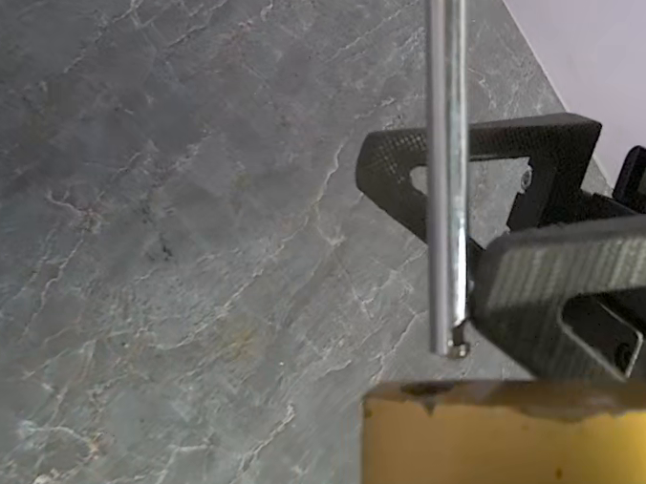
If I'm looking through this camera, how far away is point (620, 422), in millimetres?
Answer:
75
What is the depth value of point (249, 168), in millimetres?
Answer:
369
What's the distance from my viewpoint to point (441, 188), in millimetres?
Answer:
101
Is point (224, 208) more than 670 mm from where the picture was taken?
Answer:
no
Estimate how far from the lens point (34, 177) is. Give it in millimetres.
Answer:
321
Determine whether point (499, 408) is located at a distance greater than 150 mm from the camera.
Answer:
no
How far away from the viewer does point (224, 298) sit, in millimetres?
Answer:
339
